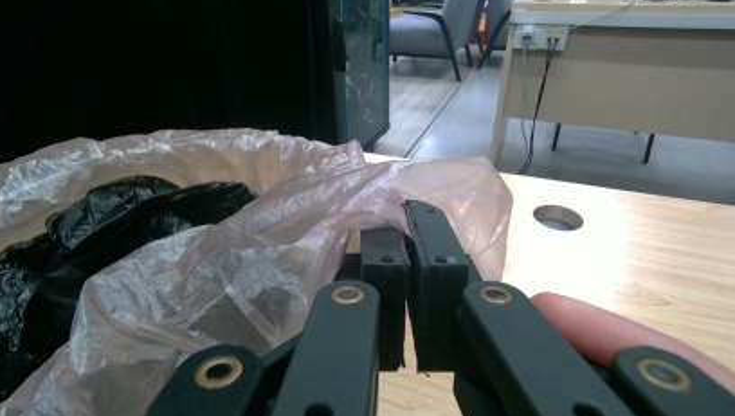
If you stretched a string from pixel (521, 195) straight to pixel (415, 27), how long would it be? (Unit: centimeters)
About 282.1 cm.
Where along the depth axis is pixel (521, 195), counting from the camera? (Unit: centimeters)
About 45.7 cm.
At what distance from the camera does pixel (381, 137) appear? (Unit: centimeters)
About 214.9 cm.
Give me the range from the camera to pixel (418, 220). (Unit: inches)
About 4.0 in.
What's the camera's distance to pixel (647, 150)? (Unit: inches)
About 73.1 in.
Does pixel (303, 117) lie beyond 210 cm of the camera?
Nope.
